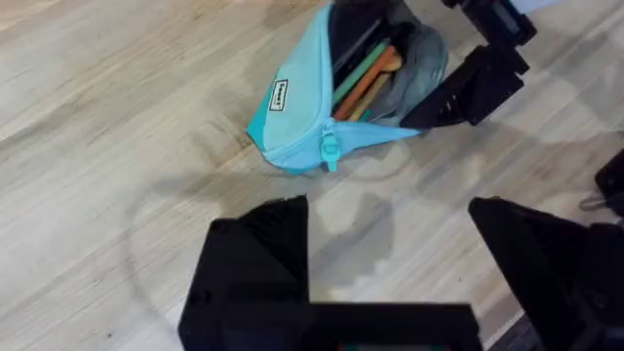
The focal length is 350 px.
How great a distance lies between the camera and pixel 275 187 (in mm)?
389

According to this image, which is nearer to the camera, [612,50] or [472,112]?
[472,112]

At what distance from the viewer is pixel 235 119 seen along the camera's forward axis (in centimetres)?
38.6

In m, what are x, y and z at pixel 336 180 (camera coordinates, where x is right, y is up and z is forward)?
(0.031, -0.002, 0.403)

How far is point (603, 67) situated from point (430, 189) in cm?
31.4

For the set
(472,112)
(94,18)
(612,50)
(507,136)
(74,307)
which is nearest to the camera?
(472,112)

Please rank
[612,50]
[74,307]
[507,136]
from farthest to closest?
1. [612,50]
2. [507,136]
3. [74,307]

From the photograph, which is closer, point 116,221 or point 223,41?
point 116,221

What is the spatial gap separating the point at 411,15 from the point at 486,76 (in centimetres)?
14.6

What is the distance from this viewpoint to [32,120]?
0.35 m

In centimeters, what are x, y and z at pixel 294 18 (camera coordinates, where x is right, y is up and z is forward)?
(-1.6, 18.4, 40.7)

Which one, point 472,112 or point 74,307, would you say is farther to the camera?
point 74,307

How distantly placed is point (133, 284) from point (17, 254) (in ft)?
0.35

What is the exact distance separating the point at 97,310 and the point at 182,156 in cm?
17.1

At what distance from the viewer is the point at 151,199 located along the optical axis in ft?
1.19

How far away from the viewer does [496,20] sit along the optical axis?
0.876ft

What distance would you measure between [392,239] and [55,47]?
0.41m

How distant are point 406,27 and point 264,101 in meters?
0.18

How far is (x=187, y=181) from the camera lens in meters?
0.37

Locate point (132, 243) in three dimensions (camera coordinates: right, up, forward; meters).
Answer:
(-0.178, -0.064, 0.357)

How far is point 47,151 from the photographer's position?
34.8cm

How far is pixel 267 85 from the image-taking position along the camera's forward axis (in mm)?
395

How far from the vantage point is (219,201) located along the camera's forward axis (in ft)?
1.24
